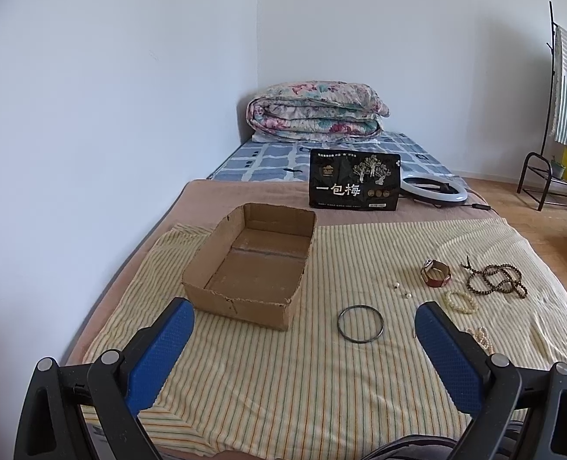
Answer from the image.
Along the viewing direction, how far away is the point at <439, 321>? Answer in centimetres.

8.4

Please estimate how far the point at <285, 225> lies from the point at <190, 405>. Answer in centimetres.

39.6

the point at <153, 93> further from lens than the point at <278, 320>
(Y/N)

Y.

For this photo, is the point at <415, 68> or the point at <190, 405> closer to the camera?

point at <190, 405>

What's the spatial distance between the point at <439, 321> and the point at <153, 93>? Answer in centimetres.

72.1

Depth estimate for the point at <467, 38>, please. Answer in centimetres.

121.2

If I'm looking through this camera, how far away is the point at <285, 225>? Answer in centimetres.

56.6

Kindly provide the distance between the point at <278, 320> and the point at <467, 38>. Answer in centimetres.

218.7

